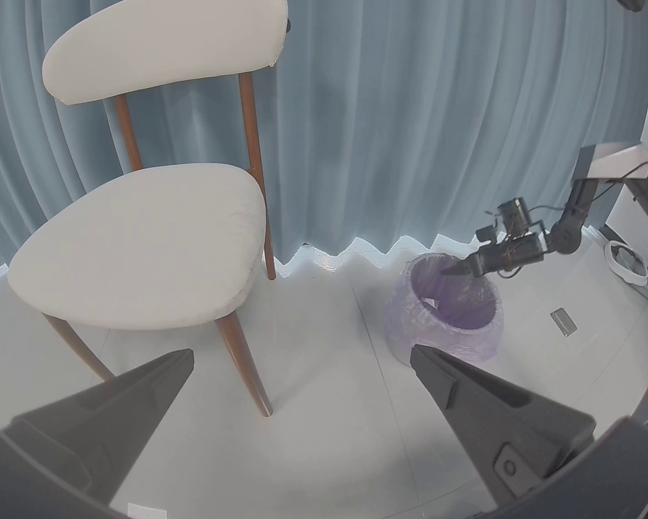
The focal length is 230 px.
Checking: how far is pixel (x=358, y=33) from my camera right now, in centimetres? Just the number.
37.7
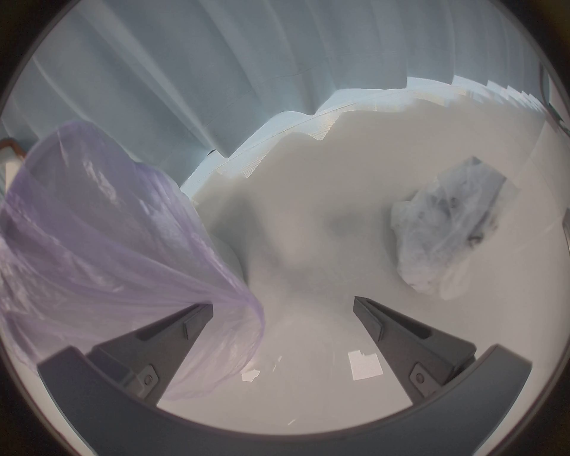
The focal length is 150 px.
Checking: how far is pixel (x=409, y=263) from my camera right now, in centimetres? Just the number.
11.3
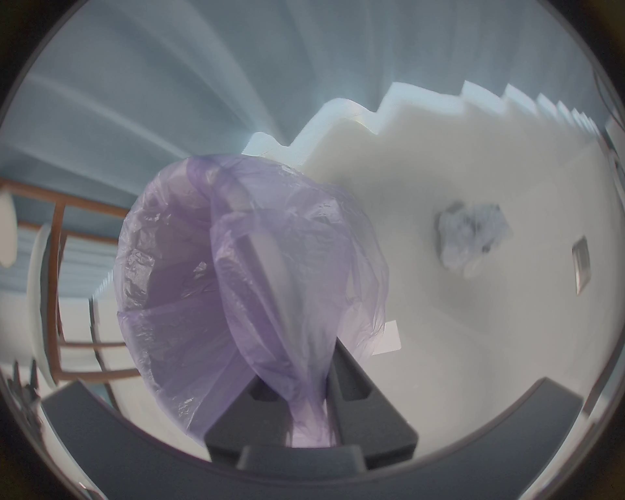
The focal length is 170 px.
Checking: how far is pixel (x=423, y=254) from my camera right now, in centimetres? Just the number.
26.4
